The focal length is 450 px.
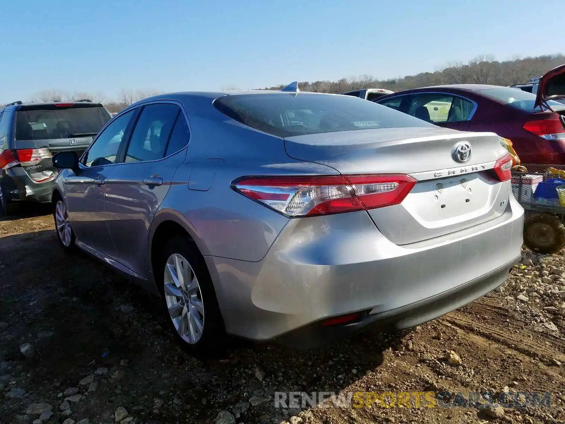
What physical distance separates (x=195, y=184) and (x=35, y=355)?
159cm

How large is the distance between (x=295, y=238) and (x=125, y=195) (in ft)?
5.72

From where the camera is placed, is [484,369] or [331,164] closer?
[331,164]

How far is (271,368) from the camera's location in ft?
8.60

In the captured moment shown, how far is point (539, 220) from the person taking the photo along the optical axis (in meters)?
4.22

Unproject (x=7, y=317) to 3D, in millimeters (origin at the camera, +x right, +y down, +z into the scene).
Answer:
(-2116, 809, 3451)

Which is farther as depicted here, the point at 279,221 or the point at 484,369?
the point at 484,369

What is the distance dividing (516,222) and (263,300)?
1553 millimetres

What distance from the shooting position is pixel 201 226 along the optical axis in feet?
7.76

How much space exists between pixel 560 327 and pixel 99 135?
3998mm

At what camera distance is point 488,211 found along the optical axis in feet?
8.09

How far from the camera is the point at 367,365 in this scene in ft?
8.54

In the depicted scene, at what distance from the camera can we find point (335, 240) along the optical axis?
1969 millimetres

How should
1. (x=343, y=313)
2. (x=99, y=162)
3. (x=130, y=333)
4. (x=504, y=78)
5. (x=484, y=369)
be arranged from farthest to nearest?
1. (x=504, y=78)
2. (x=99, y=162)
3. (x=130, y=333)
4. (x=484, y=369)
5. (x=343, y=313)

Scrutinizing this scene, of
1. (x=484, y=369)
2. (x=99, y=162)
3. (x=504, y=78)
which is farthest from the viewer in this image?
(x=504, y=78)

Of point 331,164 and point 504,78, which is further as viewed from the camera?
point 504,78

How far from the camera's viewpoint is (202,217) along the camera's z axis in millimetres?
2359

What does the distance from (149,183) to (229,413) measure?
148 cm

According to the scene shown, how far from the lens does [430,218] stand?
2178 mm

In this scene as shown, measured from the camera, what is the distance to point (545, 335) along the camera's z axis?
285 cm

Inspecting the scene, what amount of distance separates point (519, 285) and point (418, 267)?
2.00m

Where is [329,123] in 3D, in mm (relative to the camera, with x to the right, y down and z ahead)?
(282, -531, 2701)

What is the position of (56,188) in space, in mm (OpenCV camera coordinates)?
(-2522, -262, 5000)
